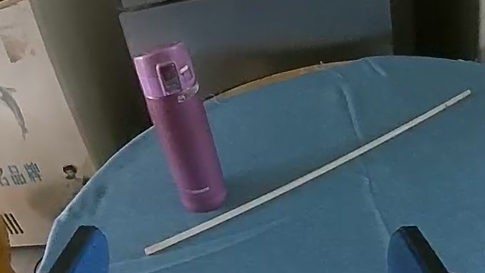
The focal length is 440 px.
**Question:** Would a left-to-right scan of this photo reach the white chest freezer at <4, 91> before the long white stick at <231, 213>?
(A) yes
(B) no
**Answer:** (A)

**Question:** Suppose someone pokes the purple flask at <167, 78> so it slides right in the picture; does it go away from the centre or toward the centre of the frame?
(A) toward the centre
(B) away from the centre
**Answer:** (A)

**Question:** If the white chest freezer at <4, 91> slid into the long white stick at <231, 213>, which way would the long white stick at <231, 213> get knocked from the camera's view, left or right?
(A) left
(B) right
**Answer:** (B)

